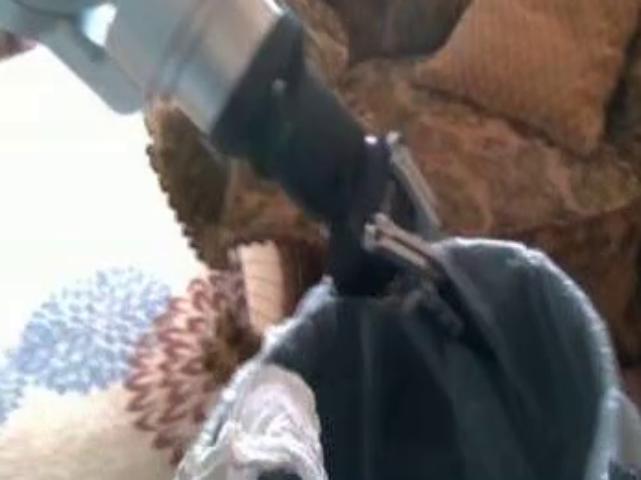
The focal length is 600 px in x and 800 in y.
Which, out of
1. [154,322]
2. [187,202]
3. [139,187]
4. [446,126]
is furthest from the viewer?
[139,187]

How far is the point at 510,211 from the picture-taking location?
3.464ft

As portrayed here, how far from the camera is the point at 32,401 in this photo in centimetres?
146.1

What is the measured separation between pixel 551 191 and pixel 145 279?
1.095 metres

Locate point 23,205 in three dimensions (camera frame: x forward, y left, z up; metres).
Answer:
(1.987, 0.872, 0.072)

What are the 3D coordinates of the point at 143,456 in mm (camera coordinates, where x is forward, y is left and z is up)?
(1326, 363, -342)

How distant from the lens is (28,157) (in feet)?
7.131

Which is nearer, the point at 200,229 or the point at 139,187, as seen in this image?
the point at 200,229

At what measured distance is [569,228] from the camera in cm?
106.4

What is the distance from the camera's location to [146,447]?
4.406 feet

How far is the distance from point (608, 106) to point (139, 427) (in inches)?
45.11

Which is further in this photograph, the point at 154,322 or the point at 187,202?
the point at 154,322

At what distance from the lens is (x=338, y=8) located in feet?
4.798

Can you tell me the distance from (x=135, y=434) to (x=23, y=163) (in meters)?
1.082

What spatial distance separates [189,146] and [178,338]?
2.301 ft

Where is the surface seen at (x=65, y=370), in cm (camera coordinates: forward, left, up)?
(151.5, 58.2, -23.0)

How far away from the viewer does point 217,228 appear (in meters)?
0.940

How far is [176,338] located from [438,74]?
0.791 m

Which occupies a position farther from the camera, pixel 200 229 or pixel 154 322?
pixel 154 322

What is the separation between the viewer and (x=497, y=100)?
1242 mm

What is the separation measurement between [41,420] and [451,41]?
110.6 centimetres

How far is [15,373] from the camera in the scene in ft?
5.001

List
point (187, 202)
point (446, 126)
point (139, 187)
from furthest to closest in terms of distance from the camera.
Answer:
point (139, 187)
point (446, 126)
point (187, 202)
